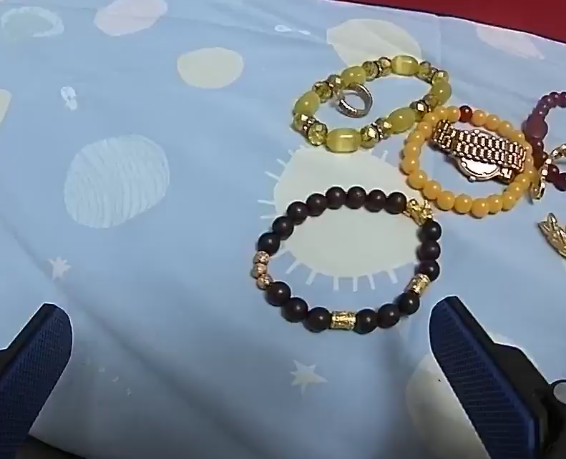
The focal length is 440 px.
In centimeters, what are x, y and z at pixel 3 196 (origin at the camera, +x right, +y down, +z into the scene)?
(-12.4, -1.1, 16.8)

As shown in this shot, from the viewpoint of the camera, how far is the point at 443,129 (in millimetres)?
184

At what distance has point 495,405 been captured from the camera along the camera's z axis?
79mm

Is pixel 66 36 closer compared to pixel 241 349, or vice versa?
pixel 241 349

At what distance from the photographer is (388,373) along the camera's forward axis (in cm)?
13.7

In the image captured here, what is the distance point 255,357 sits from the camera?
13.9cm

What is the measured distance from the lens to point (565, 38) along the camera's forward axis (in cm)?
23.5

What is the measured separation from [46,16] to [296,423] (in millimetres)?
288

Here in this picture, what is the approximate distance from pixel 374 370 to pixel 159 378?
0.07 m

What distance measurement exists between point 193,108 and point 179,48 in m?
0.05

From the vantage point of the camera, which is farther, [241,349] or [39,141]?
[39,141]

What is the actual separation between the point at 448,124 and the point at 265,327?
121mm

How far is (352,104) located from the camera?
20.0 centimetres

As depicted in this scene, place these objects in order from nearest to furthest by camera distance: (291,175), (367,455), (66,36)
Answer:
(367,455) → (291,175) → (66,36)

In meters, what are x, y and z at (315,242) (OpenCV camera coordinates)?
(0.012, 0.005, 0.162)

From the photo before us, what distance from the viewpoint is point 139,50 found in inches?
8.66

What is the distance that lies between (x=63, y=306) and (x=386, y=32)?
21.7 centimetres

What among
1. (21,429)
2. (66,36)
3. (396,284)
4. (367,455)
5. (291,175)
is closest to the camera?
(21,429)

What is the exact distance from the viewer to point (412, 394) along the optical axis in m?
0.13

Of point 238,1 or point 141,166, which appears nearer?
point 141,166

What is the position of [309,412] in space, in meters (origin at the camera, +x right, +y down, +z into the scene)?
(0.009, 0.058, 0.130)

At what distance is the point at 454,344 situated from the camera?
102 millimetres

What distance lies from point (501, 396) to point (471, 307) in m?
0.07
